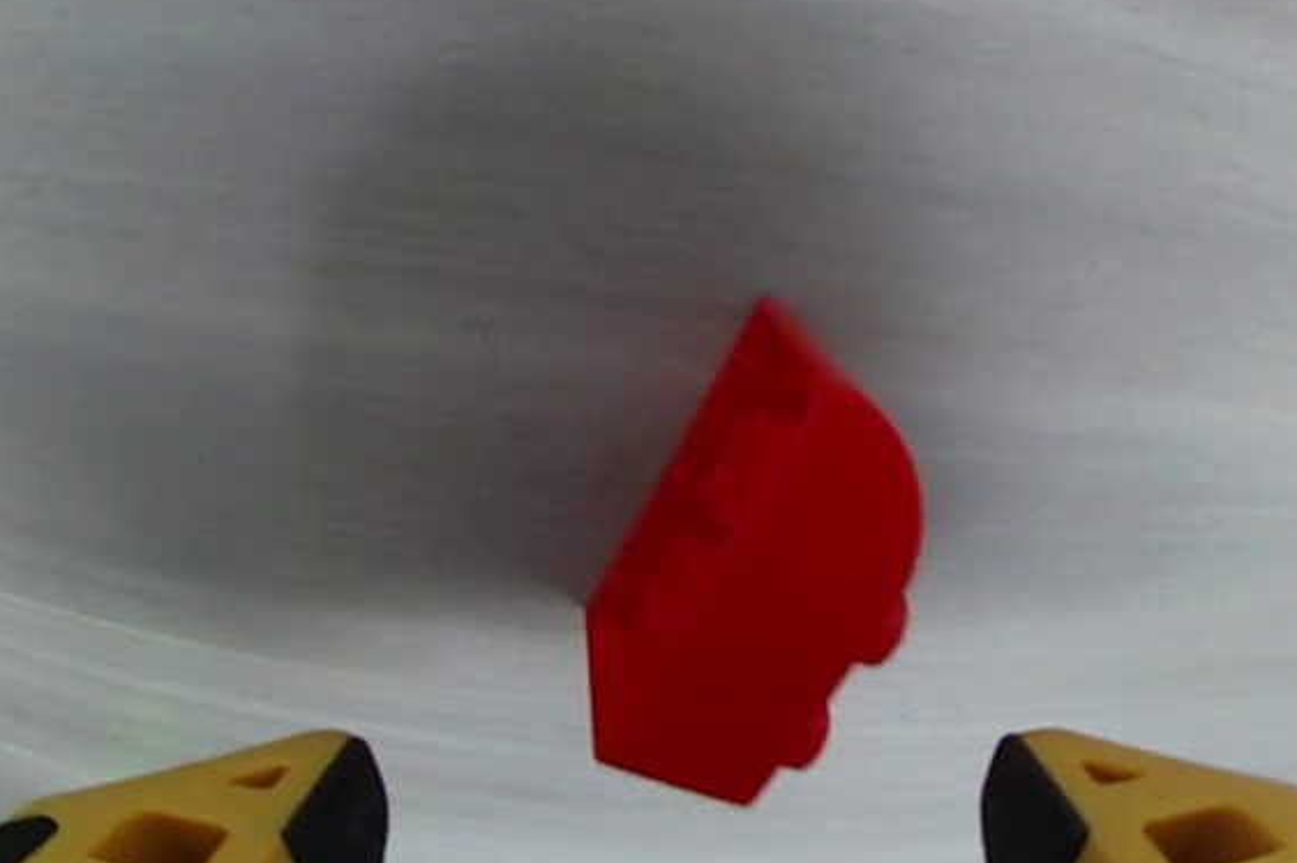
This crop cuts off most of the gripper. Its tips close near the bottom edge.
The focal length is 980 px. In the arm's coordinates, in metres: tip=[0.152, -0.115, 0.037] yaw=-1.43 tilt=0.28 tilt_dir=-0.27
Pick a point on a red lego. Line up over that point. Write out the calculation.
Red lego: pixel (760, 575)
Where the gripper would land: (672, 792)
Error right in the picture ≈ 0.008 m
Error up in the picture ≈ 0.026 m
Picture right, in the arm's axes = (cos(yaw), sin(yaw)) = (cos(-1.43), sin(-1.43)) = (0.140, -0.990)
Picture up, in the arm's axes = (-sin(yaw), cos(yaw)) = (0.990, 0.140)
Move = error right × picture right + error up × picture up = 0.008 × (0.140, -0.990) + 0.026 × (0.990, 0.140) = (0.027, -0.004) m
Target = tip + move = (0.152, -0.115) + (0.027, -0.004) = (0.179, -0.119) m
Distance to move = √(0.027² + (-0.004)²) = 0.027 m
Lined up already (within 0.02 m)? 0.027 ≥ 0.02, so no
